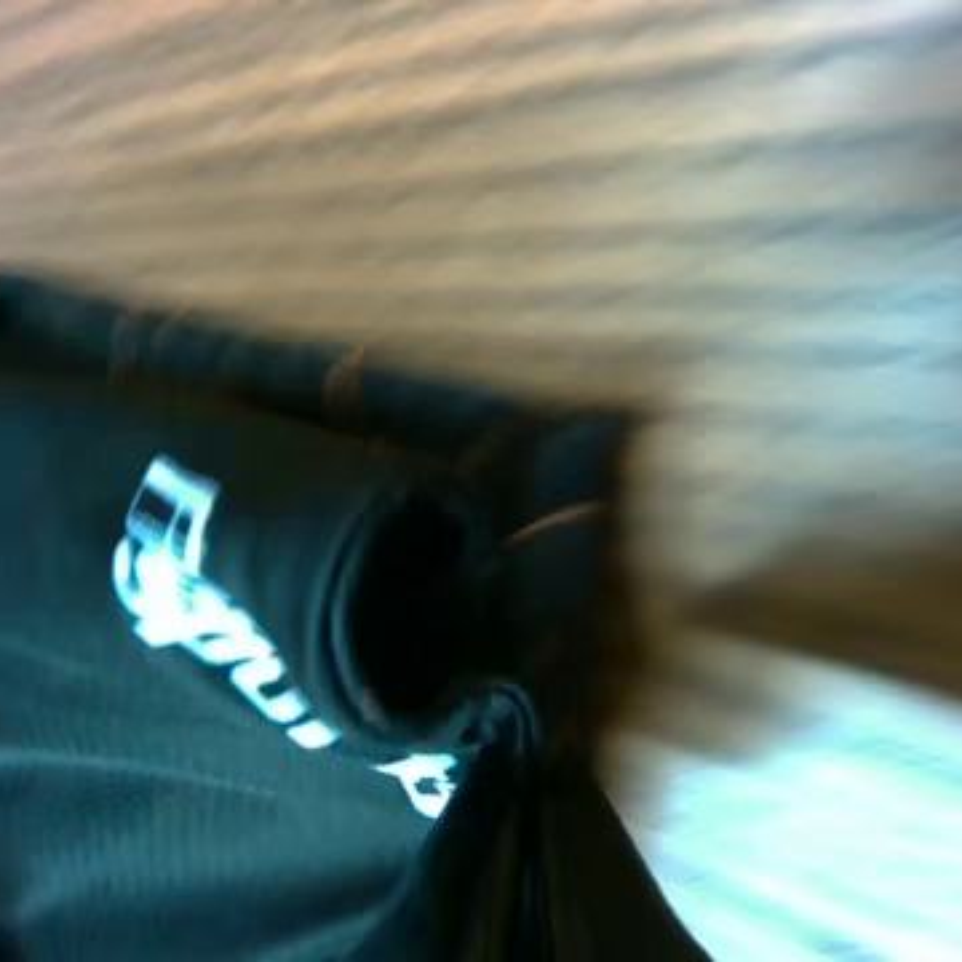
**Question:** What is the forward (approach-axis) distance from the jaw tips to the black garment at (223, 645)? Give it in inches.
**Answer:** Around 0.9 inches to go.

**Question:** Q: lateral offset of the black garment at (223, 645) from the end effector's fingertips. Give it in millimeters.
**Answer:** 40 millimeters to the left, roughly.

